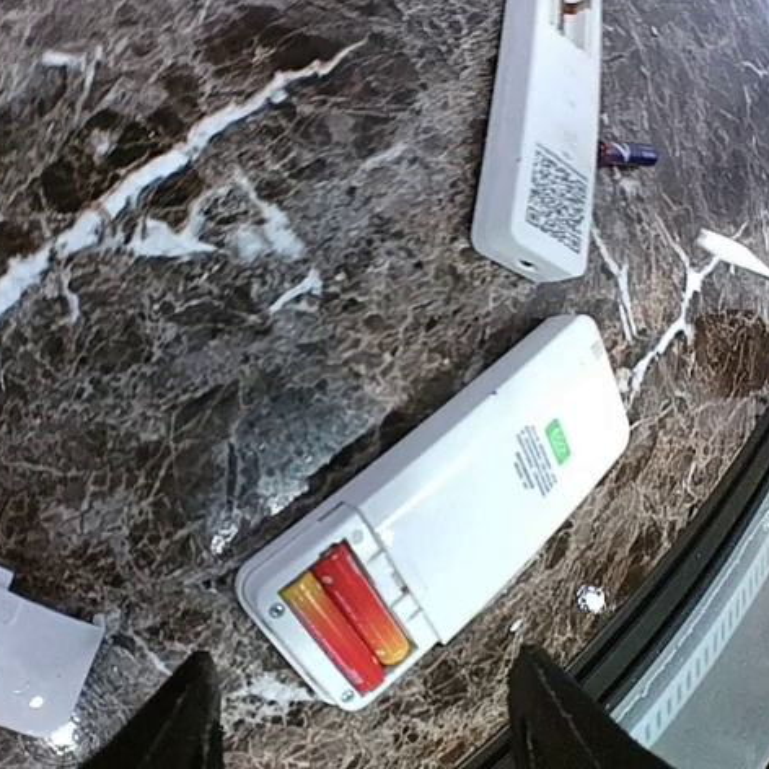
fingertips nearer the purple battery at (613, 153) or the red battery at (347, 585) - the red battery
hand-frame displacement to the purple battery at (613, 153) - right 9.9 cm; up 9.0 cm; forward 15.0 cm
